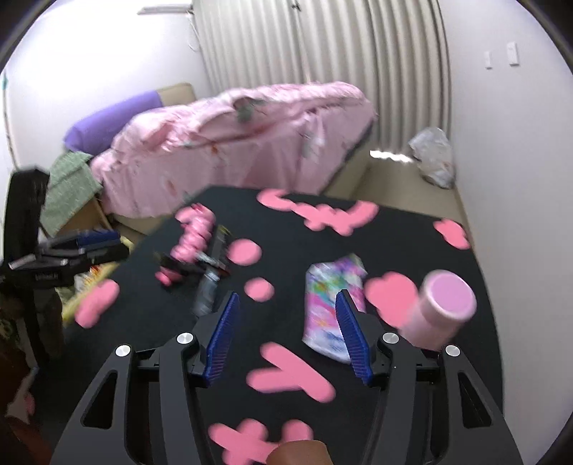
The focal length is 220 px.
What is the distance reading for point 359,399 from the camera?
14.0 cm

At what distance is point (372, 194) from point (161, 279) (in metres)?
1.343

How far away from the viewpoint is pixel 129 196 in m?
1.034

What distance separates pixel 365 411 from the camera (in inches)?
5.13

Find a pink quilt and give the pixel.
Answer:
[233, 143]

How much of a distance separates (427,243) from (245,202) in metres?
0.316

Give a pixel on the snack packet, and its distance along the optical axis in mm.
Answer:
[330,297], 214 mm

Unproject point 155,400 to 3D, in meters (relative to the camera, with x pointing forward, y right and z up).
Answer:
(0.135, -0.120, -0.146)

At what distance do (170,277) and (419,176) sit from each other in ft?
6.020

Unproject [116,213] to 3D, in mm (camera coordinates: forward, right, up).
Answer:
(1373, -1356, 216)

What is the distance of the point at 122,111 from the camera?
1.423 meters

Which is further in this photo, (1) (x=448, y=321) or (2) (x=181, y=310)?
(2) (x=181, y=310)

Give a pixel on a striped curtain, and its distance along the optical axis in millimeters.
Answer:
[322,54], 1545 millimeters

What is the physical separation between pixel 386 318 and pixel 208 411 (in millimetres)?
189

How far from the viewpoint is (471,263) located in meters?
0.240

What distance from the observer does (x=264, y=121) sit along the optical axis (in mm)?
466

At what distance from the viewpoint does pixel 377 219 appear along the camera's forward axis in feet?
1.098

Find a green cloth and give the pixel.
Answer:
(68,186)

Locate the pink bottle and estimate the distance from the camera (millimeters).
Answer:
(444, 308), 130 millimeters

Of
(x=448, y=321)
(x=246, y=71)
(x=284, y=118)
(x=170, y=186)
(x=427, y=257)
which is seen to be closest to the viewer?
(x=448, y=321)

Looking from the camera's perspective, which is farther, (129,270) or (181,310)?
(129,270)

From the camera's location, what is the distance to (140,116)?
643 mm
